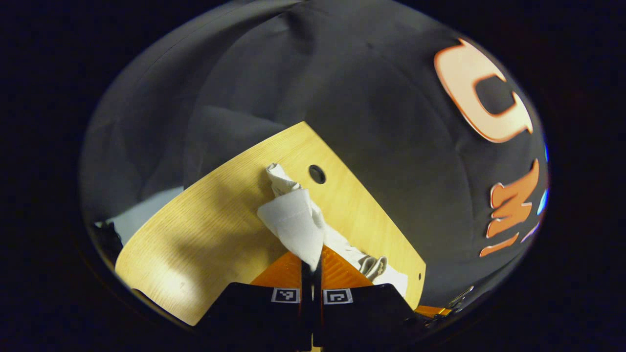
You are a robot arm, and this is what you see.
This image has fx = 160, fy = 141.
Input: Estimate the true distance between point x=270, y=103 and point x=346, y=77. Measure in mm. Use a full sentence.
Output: The 3D distance between point x=270, y=103 and point x=346, y=77 comes to 217 mm.
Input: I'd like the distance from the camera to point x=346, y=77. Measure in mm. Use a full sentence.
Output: The camera is separated from point x=346, y=77 by 310 mm.
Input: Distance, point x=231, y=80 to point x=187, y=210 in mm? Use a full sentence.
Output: The real-world distance between point x=231, y=80 and point x=187, y=210 is approximately 332 mm.
